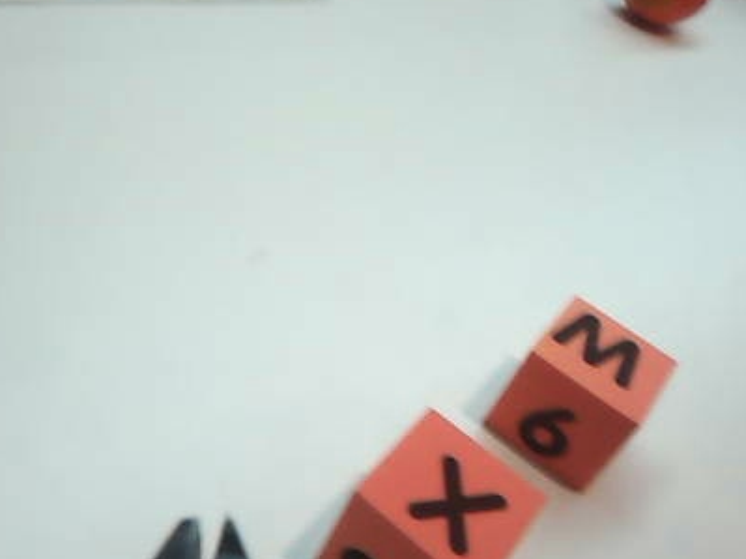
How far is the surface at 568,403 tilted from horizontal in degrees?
Approx. 89°.
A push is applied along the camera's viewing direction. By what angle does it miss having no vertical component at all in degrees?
Approx. 40°.
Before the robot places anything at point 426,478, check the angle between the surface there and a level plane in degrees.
Approx. 1°.
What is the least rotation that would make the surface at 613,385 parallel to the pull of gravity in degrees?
Approx. 88°.
